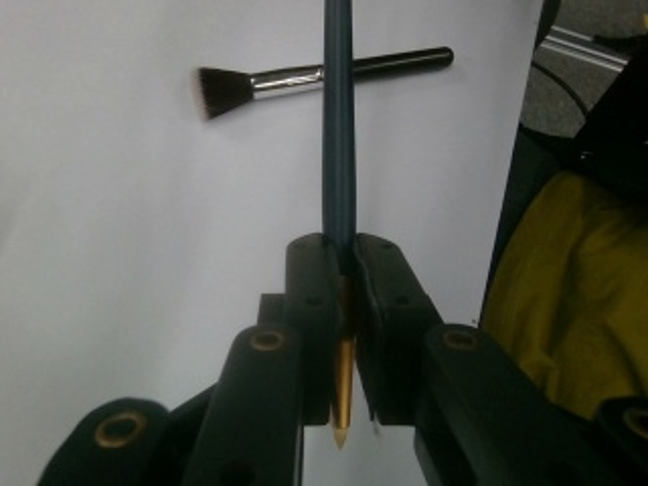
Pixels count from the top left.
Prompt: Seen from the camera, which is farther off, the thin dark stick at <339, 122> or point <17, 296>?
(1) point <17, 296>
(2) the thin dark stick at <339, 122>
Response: 1

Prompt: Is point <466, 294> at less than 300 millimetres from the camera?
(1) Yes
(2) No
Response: 1

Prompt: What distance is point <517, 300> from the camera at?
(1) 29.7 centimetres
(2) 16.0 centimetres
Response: 1

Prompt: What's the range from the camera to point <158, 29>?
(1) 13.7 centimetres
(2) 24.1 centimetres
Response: 2

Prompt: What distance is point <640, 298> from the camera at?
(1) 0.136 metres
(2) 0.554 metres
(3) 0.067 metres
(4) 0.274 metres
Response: 4

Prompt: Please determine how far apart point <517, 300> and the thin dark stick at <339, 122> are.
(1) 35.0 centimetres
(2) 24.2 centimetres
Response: 2

